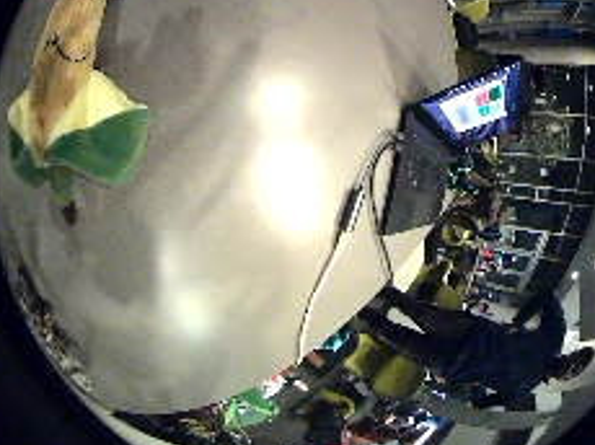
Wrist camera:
**Which one's further back, pixel (433, 236) or pixel (192, 89)? Tell me briefly.**
Pixel (433, 236) is the more distant one.

**In this image, which is closer: pixel (200, 68) or pixel (236, 252)? Tell me briefly.**
pixel (200, 68)

**camera to pixel (236, 231) distance pls
(in metres) No need to be exact. Tell me briefly.**
It's about 0.20 m away.

**So how far is pixel (443, 50) from pixel (192, 89)? (in metres) No need to be exact. Tell me briefly.**
roughly 0.73 m

**What is the distance between the camera and pixel (309, 316)? (in metres) No need to be exact. Tell me briefly.**
It's 0.30 m away.

